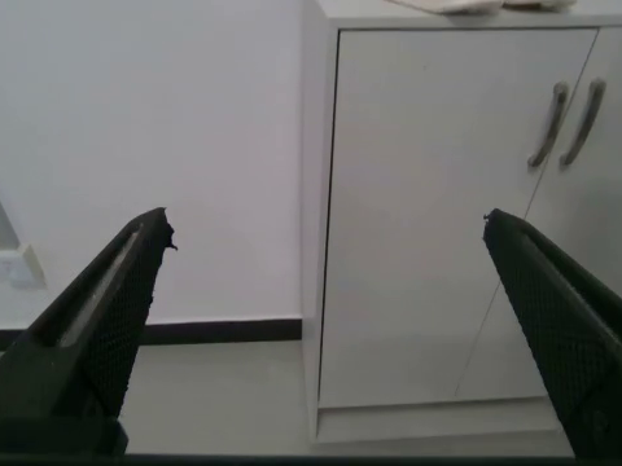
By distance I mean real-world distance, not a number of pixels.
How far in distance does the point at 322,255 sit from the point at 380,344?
198mm

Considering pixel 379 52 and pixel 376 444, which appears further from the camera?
pixel 376 444

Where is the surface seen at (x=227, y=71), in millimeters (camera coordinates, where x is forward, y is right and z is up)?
(582, -117, 225)

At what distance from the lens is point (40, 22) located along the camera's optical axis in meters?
0.519

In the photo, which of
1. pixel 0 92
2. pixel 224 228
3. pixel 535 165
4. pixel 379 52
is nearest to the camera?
pixel 379 52

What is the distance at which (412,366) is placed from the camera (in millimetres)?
633

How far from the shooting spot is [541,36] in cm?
36.0

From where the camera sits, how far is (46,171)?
0.626 meters

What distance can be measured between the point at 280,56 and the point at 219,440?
25.34 inches

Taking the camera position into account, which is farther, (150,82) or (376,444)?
(376,444)

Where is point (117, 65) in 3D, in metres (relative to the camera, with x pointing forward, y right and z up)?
(0.559, -0.264, 0.228)

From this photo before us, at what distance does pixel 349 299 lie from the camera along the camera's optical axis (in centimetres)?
51.8

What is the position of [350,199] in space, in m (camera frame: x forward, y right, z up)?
(0.426, 0.039, 0.033)

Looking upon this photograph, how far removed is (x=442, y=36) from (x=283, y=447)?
0.675 m

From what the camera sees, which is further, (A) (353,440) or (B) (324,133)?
(A) (353,440)

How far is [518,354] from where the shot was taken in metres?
0.646

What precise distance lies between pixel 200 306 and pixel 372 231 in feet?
1.599

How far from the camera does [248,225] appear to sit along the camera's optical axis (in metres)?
0.725

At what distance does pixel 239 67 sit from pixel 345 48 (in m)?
0.286

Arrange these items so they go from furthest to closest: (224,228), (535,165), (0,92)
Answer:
1. (224,228)
2. (0,92)
3. (535,165)

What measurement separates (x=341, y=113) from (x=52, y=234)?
0.577 meters

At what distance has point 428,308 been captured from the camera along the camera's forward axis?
1.813 feet

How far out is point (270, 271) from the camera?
791 mm
